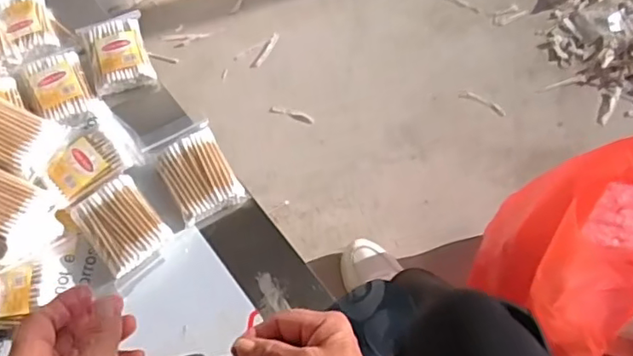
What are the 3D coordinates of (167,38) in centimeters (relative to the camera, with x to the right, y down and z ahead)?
(-30.0, -27.9, 111.7)

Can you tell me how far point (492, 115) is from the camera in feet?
3.55

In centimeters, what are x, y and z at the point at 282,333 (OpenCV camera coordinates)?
(-2.6, 11.2, 41.7)

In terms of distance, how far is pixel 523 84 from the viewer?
1.11 meters

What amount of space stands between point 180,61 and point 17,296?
2.334 ft

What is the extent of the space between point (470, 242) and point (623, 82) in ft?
1.42

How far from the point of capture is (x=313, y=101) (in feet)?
3.51

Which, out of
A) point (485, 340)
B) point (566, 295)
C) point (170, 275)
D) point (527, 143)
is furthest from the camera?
point (527, 143)

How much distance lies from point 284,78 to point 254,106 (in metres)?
0.09

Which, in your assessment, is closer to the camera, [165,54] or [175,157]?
[175,157]

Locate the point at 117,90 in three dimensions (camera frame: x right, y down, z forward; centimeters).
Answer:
(-19.4, -8.5, 54.1)

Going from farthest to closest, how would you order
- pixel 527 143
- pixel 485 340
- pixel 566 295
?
pixel 527 143 > pixel 566 295 > pixel 485 340

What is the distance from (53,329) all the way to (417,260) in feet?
2.22

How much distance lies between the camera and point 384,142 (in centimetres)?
104.4

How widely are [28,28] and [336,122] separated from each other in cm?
59.5

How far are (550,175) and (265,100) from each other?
0.53m

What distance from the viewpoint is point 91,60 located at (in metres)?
0.55

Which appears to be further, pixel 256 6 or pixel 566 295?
pixel 256 6

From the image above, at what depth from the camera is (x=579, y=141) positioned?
106.3cm

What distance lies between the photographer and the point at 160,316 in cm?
46.6

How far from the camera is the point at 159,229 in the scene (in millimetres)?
479

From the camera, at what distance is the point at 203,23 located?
1.14 meters

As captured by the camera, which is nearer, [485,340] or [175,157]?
[485,340]
